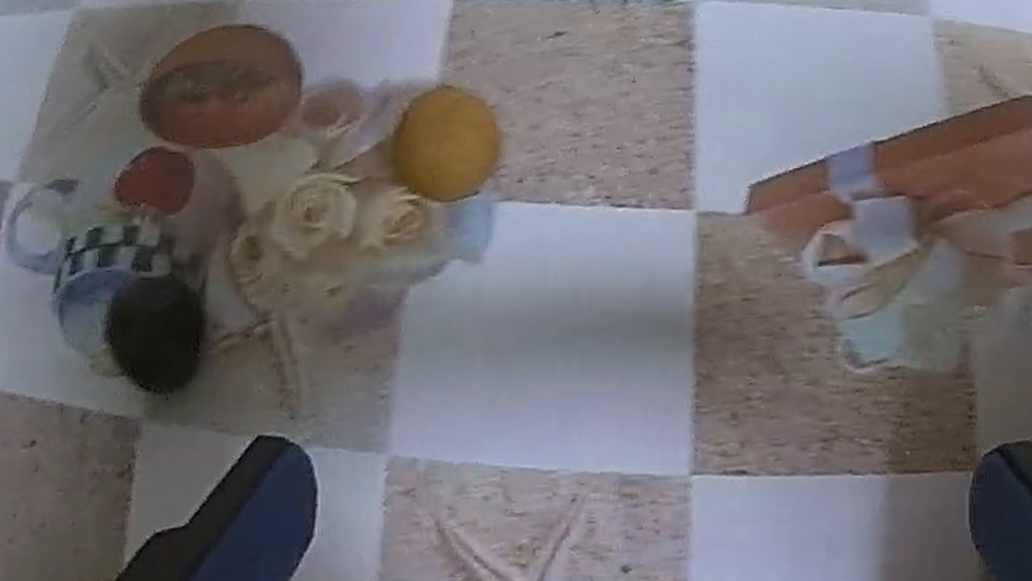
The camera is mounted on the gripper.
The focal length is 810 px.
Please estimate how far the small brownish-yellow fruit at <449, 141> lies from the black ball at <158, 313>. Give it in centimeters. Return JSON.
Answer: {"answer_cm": 7.9}
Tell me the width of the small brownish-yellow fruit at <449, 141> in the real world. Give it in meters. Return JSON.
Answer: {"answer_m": 0.025}
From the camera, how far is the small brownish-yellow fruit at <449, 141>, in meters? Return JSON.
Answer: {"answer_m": 0.178}
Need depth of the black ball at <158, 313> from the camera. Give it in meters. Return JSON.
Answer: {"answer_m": 0.159}
